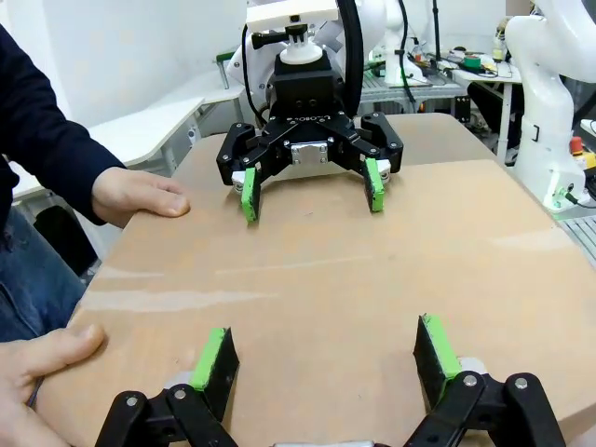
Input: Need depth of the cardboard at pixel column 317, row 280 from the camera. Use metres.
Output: About 0.185m.
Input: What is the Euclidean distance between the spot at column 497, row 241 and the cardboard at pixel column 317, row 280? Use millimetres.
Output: Estimated: 118mm.
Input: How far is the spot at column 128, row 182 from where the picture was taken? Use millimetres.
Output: Estimated at 290mm.
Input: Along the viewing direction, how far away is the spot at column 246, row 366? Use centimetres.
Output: About 14.4cm from the camera.
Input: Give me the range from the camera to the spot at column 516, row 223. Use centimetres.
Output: Estimated at 19.8cm.
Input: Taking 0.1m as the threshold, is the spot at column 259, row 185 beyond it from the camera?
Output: Yes.
